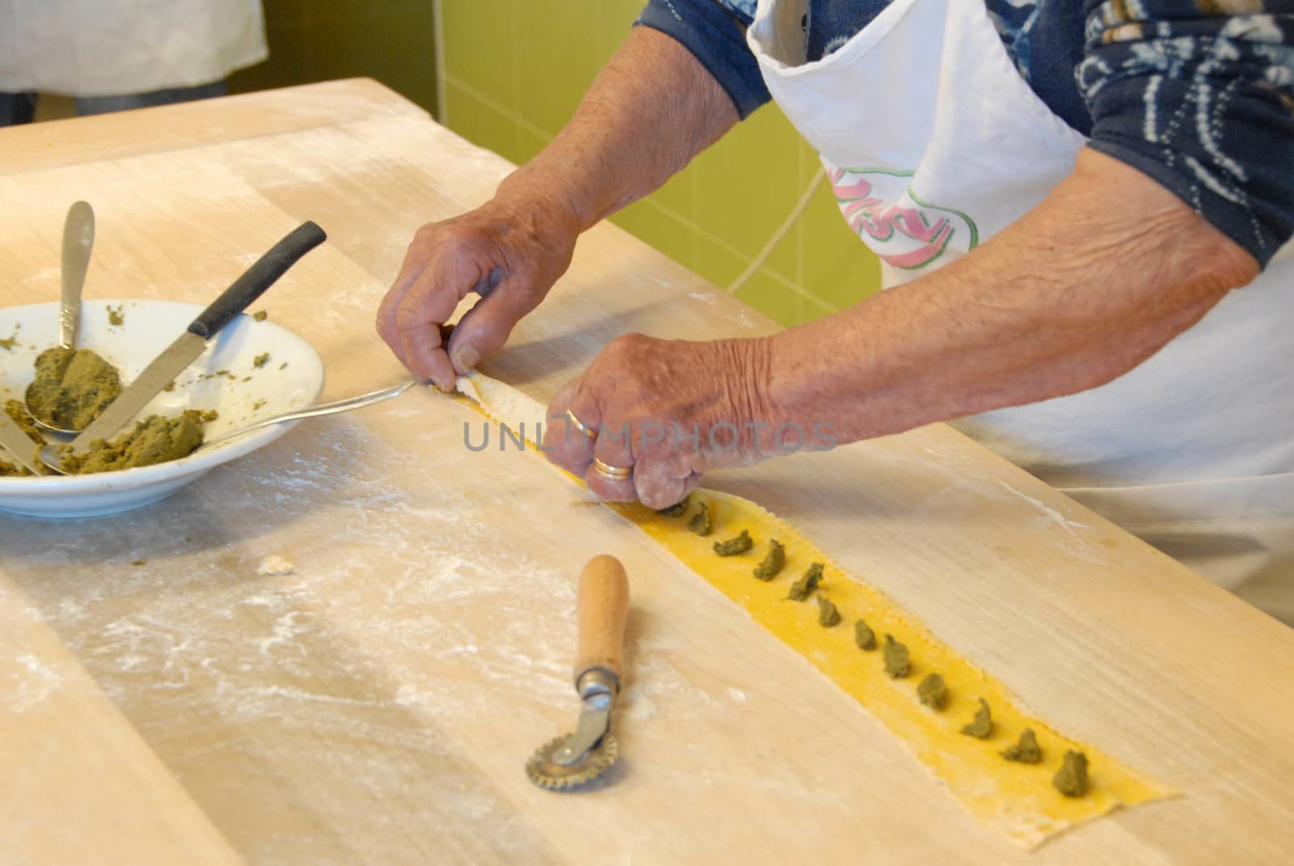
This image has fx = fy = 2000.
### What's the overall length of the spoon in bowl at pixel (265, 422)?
about 20.2cm

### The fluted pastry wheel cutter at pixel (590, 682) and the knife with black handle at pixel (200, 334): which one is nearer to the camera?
the fluted pastry wheel cutter

